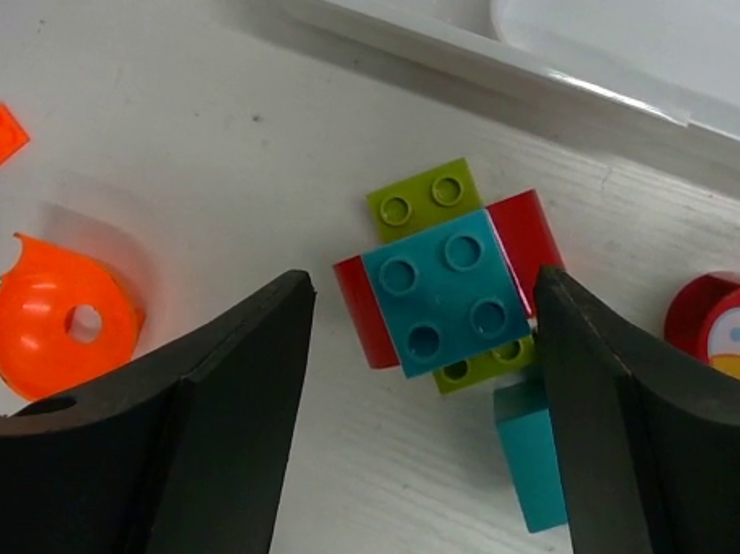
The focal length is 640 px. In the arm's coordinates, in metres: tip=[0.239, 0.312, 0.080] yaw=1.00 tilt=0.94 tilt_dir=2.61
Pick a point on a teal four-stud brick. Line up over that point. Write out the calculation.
Teal four-stud brick: pixel (439, 292)
Where the gripper would land: (422, 281)
Gap right in the picture ≈ 0.004 m
Gap up in the picture ≈ -0.002 m
Picture right, in the arm's axes = (cos(yaw), sin(yaw)) = (cos(1.00), sin(1.00)) = (0.540, 0.841)
Picture up, in the arm's axes = (-sin(yaw), cos(yaw)) = (-0.841, 0.540)
Move = gap right × picture right + gap up × picture up = 0.004 × (0.540, 0.841) + (-0.002) × (-0.841, 0.540) = (0.004, 0.002) m
Goal = tip + move = (0.239, 0.312) + (0.004, 0.002) = (0.243, 0.314) m
Distance to move = √(0.004² + 0.002²) = 0.004 m
Already lined up (within 0.02 m)? 0.004 < 0.02, so yes
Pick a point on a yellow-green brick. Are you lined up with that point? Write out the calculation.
Yellow-green brick: pixel (428, 195)
Where the gripper would land: (422, 281)
Gap right in the picture ≈ -0.002 m
Gap up in the picture ≈ 0.023 m
Picture right, in the arm's axes = (cos(yaw), sin(yaw)) = (cos(1.00), sin(1.00)) = (0.540, 0.841)
Picture up, in the arm's axes = (-sin(yaw), cos(yaw)) = (-0.841, 0.540)
Move = gap right × picture right + gap up × picture up = -0.002 × (0.540, 0.841) + 0.023 × (-0.841, 0.540) = (-0.020, 0.011) m
Goal = tip + move = (0.239, 0.312) + (-0.020, 0.011) = (0.219, 0.323) m
Distance to move = √((-0.020)² + 0.011²) = 0.023 m
Lined up (within 0.02 m)? 0.023 ≥ 0.02, so no
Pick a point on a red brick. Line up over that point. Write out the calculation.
Red brick: pixel (527, 240)
Where the gripper would land: (422, 281)
Gap right in the picture ≈ 0.026 m
Gap up in the picture ≈ 0.010 m
Picture right, in the arm's axes = (cos(yaw), sin(yaw)) = (cos(1.00), sin(1.00)) = (0.540, 0.841)
Picture up, in the arm's axes = (-sin(yaw), cos(yaw)) = (-0.841, 0.540)
Move = gap right × picture right + gap up × picture up = 0.026 × (0.540, 0.841) + 0.010 × (-0.841, 0.540) = (0.006, 0.027) m
Goal = tip + move = (0.239, 0.312) + (0.006, 0.027) = (0.245, 0.339) m
Distance to move = √(0.006² + 0.027²) = 0.028 m
Already lined up (within 0.02 m)? 0.028 ≥ 0.02, so no
